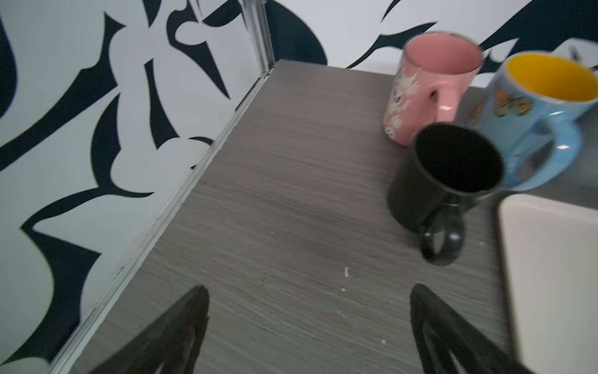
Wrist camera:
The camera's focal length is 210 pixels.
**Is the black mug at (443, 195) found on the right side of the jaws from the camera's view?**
yes

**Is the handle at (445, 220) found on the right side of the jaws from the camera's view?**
yes

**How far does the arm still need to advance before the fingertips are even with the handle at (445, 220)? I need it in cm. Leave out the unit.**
8.6

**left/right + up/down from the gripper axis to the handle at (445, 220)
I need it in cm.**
12.3 right, then 2.4 down

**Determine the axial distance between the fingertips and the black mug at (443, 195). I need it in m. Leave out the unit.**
0.095

